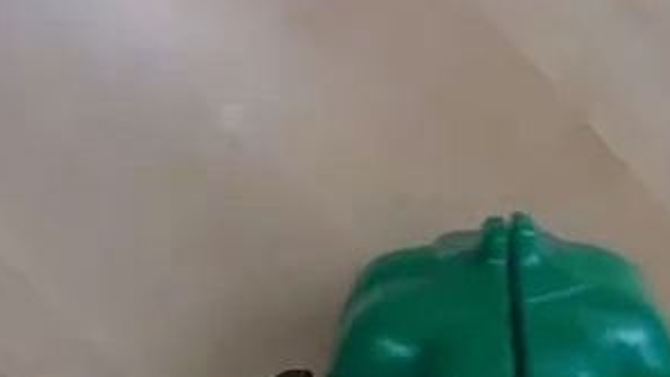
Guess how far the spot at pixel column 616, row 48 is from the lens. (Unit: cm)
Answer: ~12.2 cm.
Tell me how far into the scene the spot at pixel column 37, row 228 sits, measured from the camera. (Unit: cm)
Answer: ~14.1 cm.
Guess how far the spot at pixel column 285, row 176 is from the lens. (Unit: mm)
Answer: ~133 mm.
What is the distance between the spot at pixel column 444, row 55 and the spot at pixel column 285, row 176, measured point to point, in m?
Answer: ~0.034 m.
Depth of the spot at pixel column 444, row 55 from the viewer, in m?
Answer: ~0.127 m.
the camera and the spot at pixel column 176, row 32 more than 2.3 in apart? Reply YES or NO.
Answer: YES.
